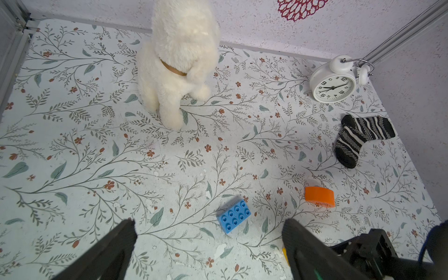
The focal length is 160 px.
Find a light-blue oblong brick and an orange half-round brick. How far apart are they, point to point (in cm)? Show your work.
Light-blue oblong brick: pixel (234, 216), depth ≈ 31.4 cm
Orange half-round brick: pixel (319, 196), depth ≈ 36.0 cm
Offset in the image plane ≈ 20.4 cm
Depth offset = 36.0 − 31.4 = 4.6 cm
Distance = √(offset in the image plane² + depth offset²) = √(20.4² + 4.6²) = 20.9 cm
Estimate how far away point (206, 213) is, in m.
0.316
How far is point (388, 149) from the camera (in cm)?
51.2
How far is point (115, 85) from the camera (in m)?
0.360
